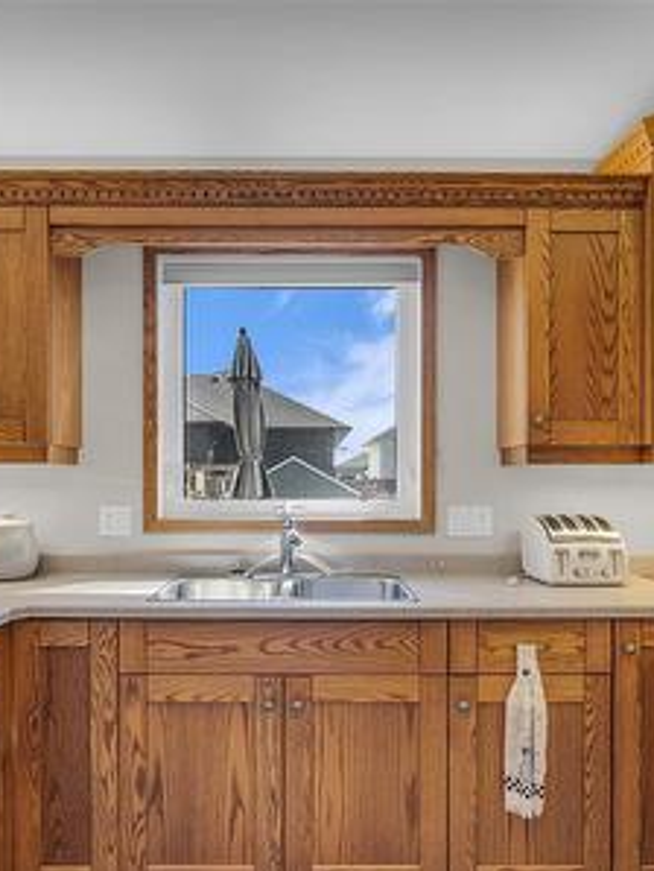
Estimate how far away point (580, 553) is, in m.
2.453
